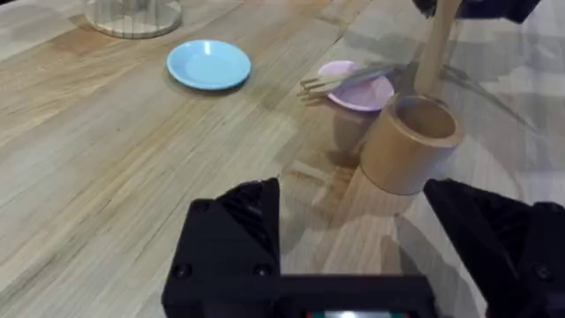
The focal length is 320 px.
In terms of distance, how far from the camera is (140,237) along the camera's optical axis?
202mm

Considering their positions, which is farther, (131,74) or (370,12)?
(370,12)

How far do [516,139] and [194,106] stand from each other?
31.8cm

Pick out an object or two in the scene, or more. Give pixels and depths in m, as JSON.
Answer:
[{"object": "cup", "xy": [410, 144], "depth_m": 0.219}]

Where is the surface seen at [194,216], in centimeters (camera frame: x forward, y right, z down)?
(13.9, -3.7, 2.4)

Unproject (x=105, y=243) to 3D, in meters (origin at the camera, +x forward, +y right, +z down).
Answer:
(0.196, -0.107, 0.049)

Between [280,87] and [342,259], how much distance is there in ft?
0.595

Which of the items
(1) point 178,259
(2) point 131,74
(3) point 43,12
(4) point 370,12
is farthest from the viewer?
(4) point 370,12

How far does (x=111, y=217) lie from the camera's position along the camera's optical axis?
207mm

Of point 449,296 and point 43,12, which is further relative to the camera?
point 43,12

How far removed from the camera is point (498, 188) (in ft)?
0.907

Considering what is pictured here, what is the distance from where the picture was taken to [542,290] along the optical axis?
11.8 centimetres

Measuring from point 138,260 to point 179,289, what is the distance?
0.100m

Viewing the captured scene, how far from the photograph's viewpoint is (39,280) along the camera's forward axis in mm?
177

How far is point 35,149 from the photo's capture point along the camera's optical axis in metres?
0.232

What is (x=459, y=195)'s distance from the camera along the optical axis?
0.178 metres

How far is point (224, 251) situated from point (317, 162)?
155 millimetres

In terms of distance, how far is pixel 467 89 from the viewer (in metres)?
0.372
